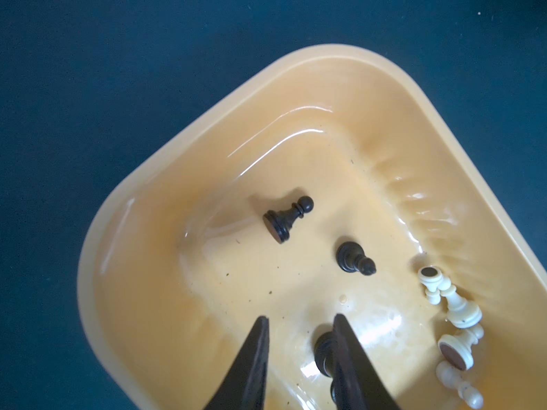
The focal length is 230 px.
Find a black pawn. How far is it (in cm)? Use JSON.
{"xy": [279, 221], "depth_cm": 13.7}
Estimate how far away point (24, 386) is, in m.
0.14
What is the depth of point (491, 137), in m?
0.18
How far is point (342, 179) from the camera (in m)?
0.16
